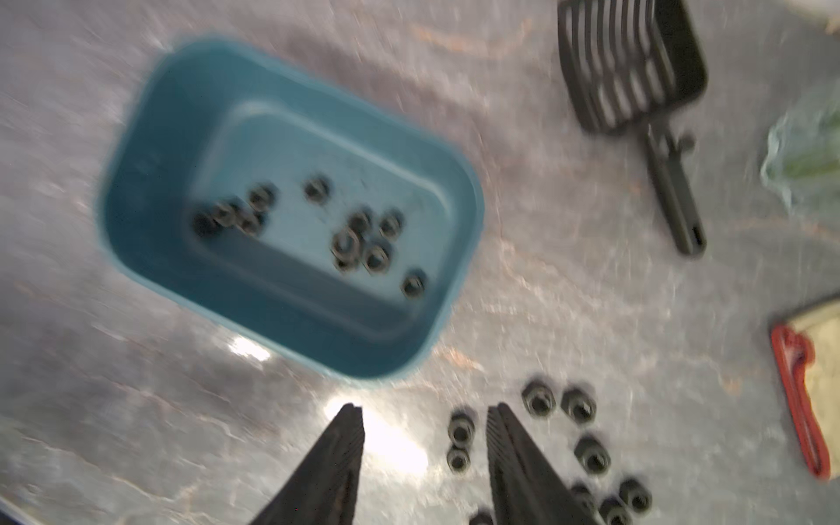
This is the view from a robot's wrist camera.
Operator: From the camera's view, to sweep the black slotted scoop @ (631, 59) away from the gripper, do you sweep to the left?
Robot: no
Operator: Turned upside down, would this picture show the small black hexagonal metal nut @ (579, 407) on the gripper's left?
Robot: yes
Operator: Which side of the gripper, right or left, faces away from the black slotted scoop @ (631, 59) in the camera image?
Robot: left
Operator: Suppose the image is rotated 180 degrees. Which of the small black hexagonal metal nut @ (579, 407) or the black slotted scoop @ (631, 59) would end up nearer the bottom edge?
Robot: the black slotted scoop
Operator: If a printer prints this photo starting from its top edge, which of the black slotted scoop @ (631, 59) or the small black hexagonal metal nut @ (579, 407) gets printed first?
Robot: the black slotted scoop
